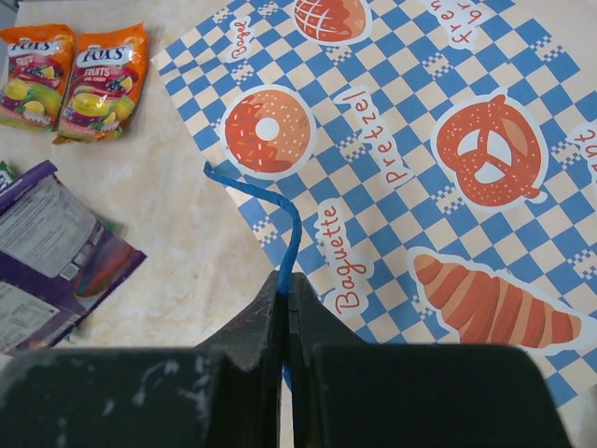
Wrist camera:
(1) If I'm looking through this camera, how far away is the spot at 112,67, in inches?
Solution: It's about 19.4 inches away.
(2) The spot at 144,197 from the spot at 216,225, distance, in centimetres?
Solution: I get 12.0 centimetres.
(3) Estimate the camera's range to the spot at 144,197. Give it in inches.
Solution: Looks like 18.9 inches.
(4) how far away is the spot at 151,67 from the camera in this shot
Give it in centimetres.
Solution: 49.9 centimetres or so.
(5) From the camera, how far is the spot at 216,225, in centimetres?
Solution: Estimated at 43.9 centimetres.
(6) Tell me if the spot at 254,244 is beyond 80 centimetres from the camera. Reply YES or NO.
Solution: NO
